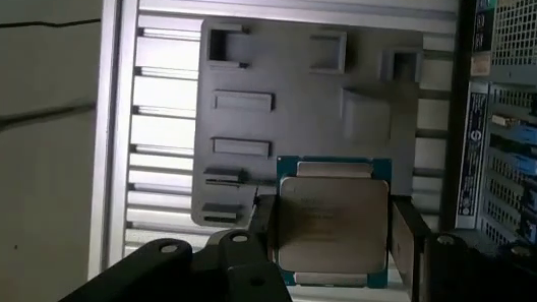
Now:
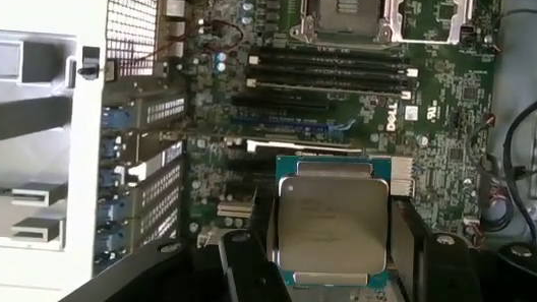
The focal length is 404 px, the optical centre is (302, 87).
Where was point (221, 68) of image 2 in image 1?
hidden
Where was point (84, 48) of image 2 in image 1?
out of view
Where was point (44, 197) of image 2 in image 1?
hidden
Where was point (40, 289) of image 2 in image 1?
hidden
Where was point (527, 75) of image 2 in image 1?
out of view
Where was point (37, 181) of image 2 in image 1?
hidden
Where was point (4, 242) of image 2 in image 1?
hidden
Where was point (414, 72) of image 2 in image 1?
out of view
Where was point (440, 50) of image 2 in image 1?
out of view
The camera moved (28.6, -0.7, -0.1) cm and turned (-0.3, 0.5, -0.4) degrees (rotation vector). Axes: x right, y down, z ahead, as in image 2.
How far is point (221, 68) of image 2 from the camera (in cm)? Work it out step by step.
Same point in image 1: hidden, so can't triangulate
Depth by eye ≈ 36.9 cm
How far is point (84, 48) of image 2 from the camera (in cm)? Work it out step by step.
Same point in image 1: out of view, so can't triangulate
Depth by eye ≈ 22.8 cm
